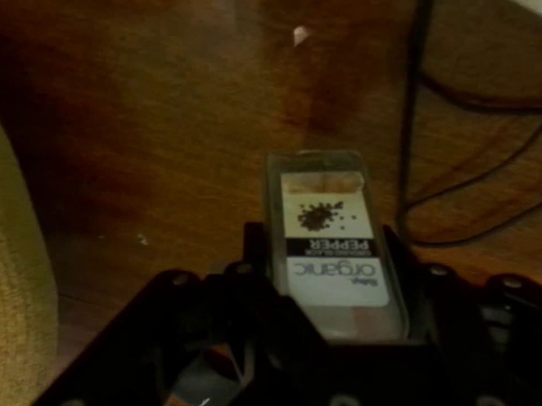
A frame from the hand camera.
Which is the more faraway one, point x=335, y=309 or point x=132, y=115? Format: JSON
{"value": "point x=132, y=115"}
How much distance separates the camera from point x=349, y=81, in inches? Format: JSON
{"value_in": 8.2}
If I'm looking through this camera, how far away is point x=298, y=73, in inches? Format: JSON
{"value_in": 8.2}
